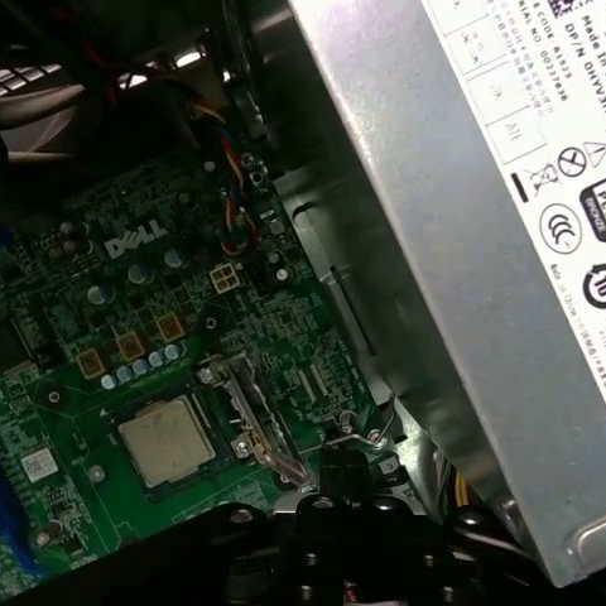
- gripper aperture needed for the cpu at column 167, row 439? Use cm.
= 3.2
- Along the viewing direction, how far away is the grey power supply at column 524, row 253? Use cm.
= 7.5
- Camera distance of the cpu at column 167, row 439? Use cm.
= 21.2
